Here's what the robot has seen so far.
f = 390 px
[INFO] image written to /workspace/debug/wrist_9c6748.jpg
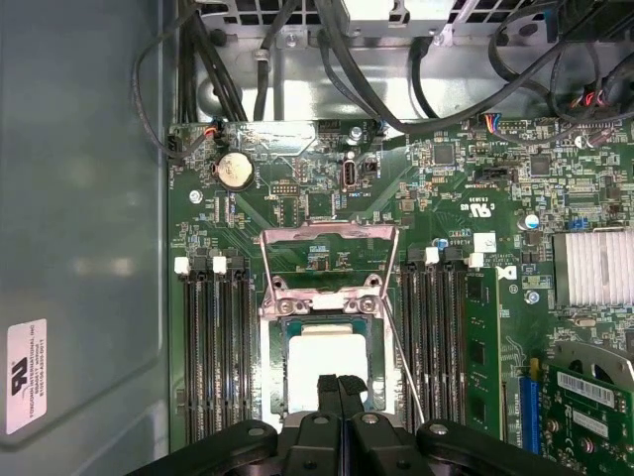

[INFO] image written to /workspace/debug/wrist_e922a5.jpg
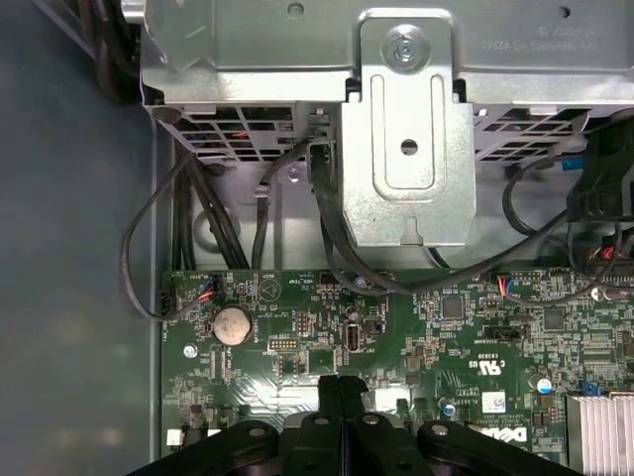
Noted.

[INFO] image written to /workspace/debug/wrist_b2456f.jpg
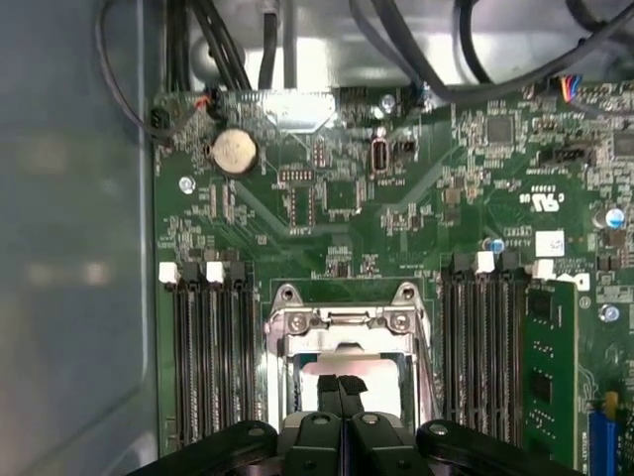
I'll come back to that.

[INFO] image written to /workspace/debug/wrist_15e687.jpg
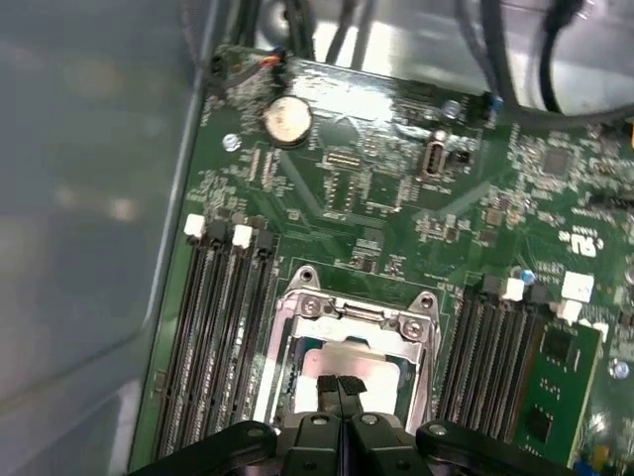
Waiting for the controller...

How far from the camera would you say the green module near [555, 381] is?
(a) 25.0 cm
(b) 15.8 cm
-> (b) 15.8 cm
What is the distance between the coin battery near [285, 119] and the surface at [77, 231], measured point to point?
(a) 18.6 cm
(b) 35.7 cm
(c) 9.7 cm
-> (c) 9.7 cm
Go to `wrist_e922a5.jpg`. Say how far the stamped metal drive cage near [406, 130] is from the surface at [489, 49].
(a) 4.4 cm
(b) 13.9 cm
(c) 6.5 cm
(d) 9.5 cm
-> (a) 4.4 cm
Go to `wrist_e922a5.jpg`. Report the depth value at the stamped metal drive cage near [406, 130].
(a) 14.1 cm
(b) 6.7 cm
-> (a) 14.1 cm
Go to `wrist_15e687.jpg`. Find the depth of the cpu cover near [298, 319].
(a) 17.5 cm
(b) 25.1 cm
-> (a) 17.5 cm
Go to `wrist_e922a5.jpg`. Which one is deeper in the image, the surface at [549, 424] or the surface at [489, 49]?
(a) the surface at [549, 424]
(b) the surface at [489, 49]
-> (a) the surface at [549, 424]
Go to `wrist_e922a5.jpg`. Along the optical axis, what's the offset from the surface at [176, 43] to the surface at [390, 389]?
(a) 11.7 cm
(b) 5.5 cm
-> (a) 11.7 cm
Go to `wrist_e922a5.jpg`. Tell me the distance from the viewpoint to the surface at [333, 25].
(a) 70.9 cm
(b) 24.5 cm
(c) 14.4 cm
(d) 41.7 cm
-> (c) 14.4 cm
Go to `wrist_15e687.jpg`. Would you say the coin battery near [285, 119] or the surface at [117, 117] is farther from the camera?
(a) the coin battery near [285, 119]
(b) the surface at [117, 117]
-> (a) the coin battery near [285, 119]
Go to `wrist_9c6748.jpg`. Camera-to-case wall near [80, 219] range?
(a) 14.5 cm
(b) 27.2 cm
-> (a) 14.5 cm
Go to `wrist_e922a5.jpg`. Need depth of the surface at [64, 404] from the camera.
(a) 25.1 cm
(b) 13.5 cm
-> (b) 13.5 cm
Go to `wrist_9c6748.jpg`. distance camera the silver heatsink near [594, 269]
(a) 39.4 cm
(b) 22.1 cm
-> (b) 22.1 cm
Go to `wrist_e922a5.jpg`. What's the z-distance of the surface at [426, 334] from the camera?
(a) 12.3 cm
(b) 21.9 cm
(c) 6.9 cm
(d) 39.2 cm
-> (b) 21.9 cm
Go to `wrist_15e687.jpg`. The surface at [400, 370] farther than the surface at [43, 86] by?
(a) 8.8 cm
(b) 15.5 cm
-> (a) 8.8 cm
